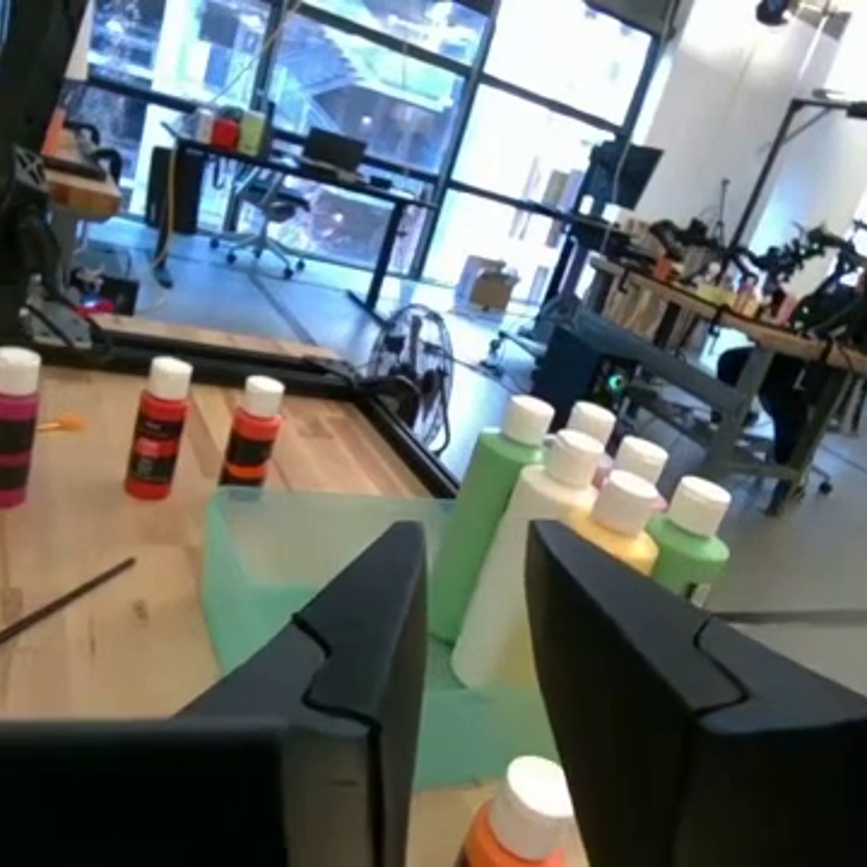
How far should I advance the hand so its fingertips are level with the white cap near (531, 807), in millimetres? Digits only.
102
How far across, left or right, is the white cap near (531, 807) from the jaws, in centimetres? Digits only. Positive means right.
2.7
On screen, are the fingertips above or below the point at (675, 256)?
below
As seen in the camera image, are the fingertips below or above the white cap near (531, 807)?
above
